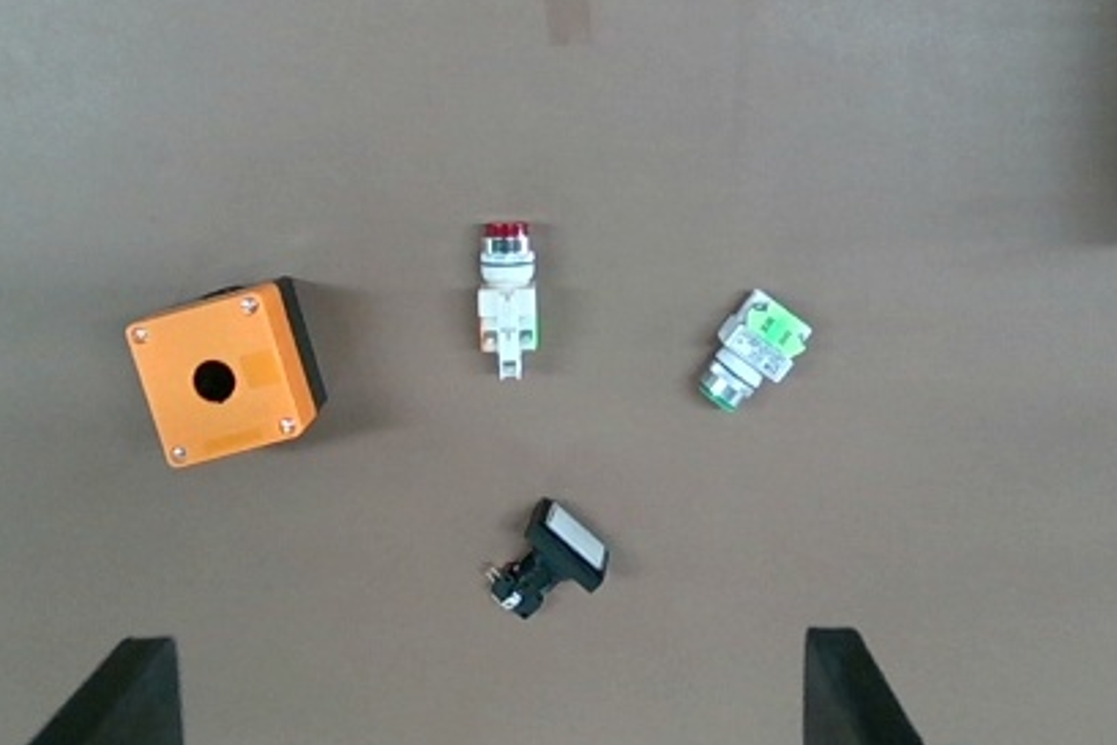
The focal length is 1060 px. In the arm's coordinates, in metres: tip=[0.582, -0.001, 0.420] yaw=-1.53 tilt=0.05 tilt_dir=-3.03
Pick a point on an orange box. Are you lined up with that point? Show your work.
Orange box: pixel (225, 361)
Going straight down, the gripper lands at: (545, 266)
Gap right in the image ≈ -0.161 m
Gap up in the image ≈ -0.035 m
Image right, in the arm's axes = (cos(yaw), sin(yaw)) = (cos(-1.53), sin(-1.53)) = (0.041, -0.999)
Image up, in the arm's axes = (-sin(yaw), cos(yaw)) = (0.999, 0.041)
Move = gap right · image right + gap up · image up = -0.161 · (0.041, -0.999) + (-0.035) · (0.999, 0.041) = (-0.042, 0.159) m
Target = tip + move = (0.582, -0.001) + (-0.042, 0.159) = (0.540, 0.158) m
Length of the move = √((-0.042)² + 0.159²) = 0.164 m
Lined up (within 0.02 m)? 0.164 ≥ 0.02, so no
